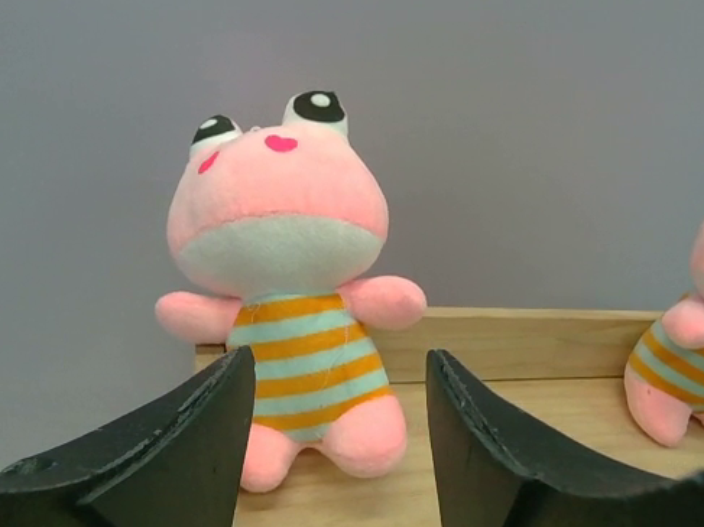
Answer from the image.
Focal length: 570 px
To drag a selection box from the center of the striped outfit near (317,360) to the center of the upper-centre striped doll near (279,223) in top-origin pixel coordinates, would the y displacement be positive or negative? negative
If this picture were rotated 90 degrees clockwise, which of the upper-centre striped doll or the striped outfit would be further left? the striped outfit
